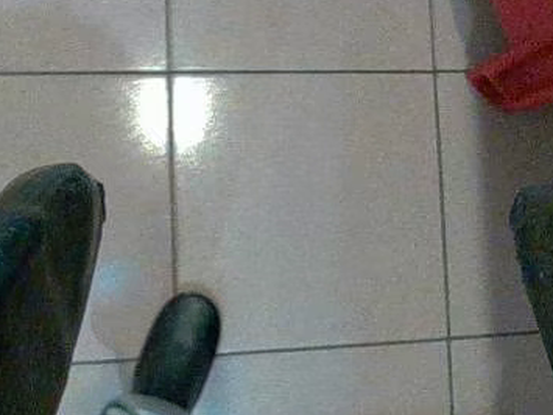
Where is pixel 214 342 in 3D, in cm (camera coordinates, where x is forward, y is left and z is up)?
(63.7, 6.3, -13.4)

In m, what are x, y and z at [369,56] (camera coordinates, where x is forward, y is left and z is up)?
(0.691, -0.102, 0.165)

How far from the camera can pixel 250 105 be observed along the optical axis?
2.176ft

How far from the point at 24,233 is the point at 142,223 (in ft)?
1.91

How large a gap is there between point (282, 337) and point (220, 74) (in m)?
0.28

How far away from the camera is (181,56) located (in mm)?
649

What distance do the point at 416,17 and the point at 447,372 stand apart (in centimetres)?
38.8

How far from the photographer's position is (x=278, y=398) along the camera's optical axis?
2.175 feet

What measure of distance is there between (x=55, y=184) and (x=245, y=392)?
60.6 cm

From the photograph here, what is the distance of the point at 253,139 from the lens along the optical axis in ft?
2.18

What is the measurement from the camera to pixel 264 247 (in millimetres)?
663

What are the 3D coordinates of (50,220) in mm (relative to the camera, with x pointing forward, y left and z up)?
(76, 28, -2)

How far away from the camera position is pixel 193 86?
2.137 ft

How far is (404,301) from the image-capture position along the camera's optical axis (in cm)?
69.4

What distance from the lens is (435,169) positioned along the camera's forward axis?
70.2cm

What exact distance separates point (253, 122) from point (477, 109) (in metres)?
0.25

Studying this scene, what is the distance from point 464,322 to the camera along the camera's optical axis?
2.319 feet

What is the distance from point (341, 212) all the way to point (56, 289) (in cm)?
61.1
